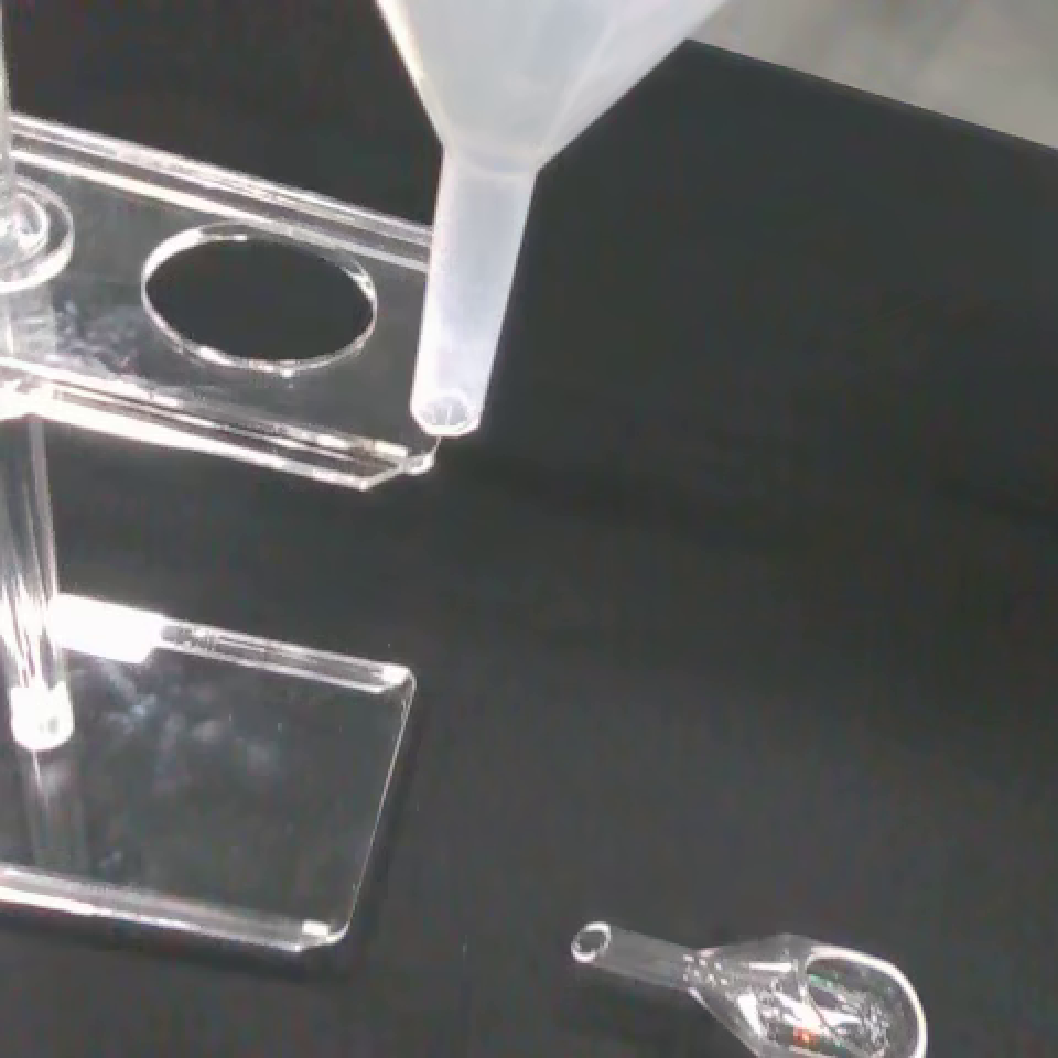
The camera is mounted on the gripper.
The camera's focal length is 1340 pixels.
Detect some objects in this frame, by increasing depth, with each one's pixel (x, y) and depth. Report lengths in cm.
- clear glass flask: [781, 995]; 39.9 cm
- clear acrylic stand: [157, 772]; 40.5 cm

